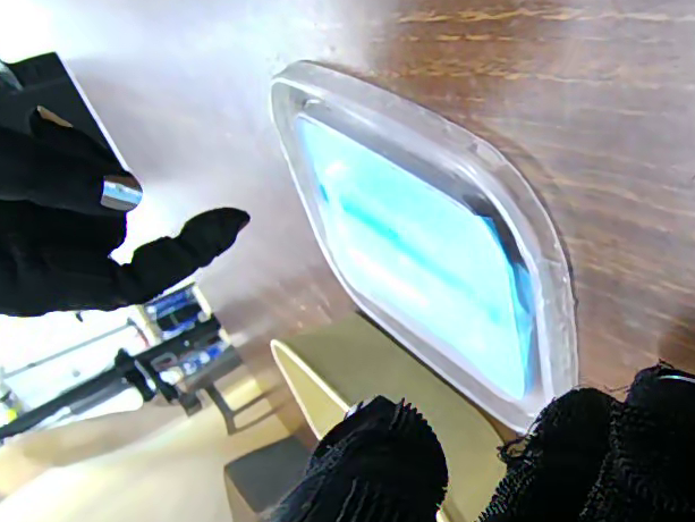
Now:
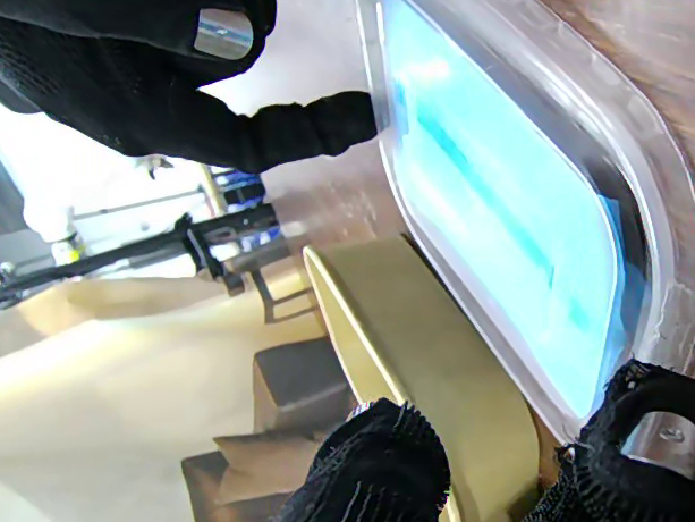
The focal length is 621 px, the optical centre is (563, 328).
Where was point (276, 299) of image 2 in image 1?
[235, 409]
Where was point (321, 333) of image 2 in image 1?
[286, 429]
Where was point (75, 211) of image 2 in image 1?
[5, 370]
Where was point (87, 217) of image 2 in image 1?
[17, 373]
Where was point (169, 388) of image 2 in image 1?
[144, 519]
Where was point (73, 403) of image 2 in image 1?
out of view
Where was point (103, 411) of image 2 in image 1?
out of view
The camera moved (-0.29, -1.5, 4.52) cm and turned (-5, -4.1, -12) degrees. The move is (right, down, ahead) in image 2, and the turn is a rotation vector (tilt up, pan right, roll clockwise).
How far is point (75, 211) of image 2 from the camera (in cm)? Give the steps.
In image 1: (5, 370)
Lens distortion: too large to triangulate
Depth ≈ 210.6 cm
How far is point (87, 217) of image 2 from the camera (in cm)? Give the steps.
In image 1: (17, 373)
Lens distortion: too large to triangulate
Depth ≈ 212.1 cm
